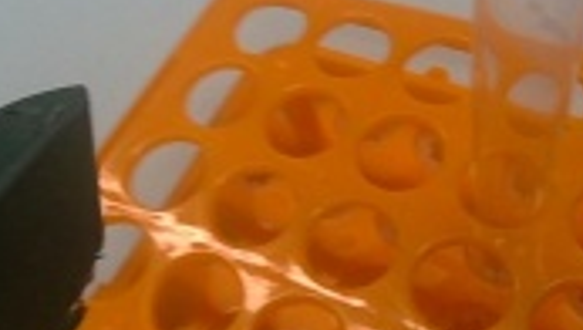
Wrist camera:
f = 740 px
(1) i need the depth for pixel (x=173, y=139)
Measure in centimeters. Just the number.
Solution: 16.5
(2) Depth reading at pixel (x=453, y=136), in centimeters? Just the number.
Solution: 14.9
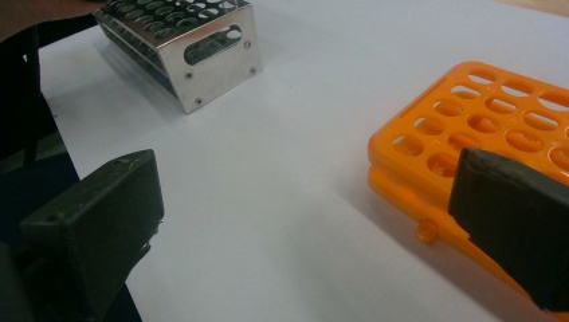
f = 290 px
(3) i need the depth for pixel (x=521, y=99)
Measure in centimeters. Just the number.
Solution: 18.5
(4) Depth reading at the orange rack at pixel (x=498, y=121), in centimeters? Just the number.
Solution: 17.5
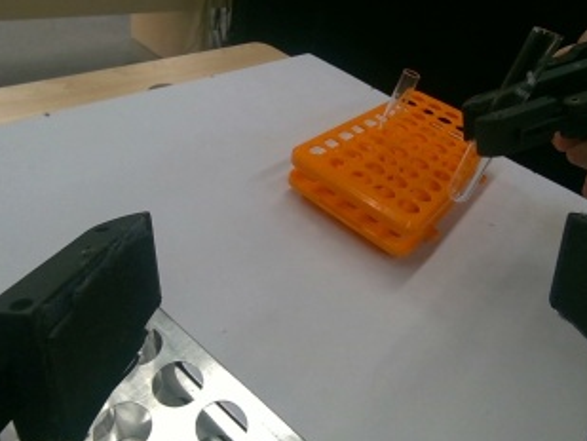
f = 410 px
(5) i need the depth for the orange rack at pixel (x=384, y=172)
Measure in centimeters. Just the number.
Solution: 34.8
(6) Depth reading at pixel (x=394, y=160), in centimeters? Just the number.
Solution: 36.5
